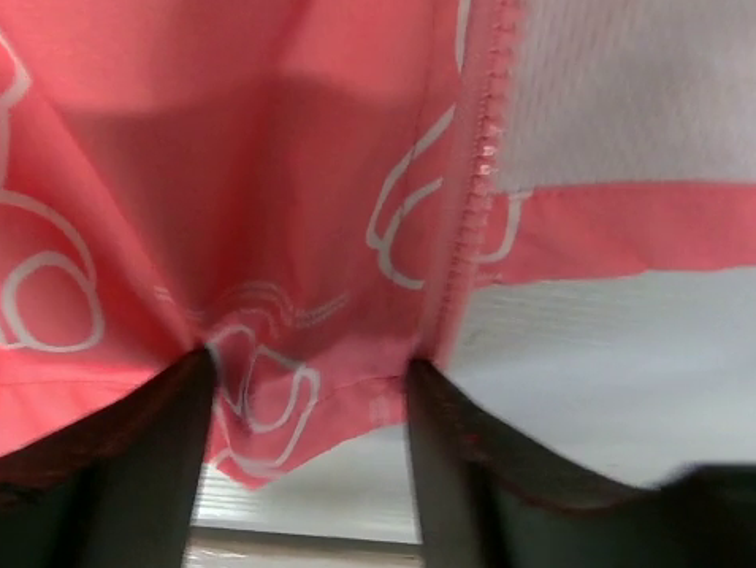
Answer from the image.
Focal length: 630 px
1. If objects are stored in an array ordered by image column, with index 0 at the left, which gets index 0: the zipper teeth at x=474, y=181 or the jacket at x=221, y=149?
the jacket
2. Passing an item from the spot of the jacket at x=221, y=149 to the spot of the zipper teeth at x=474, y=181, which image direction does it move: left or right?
right
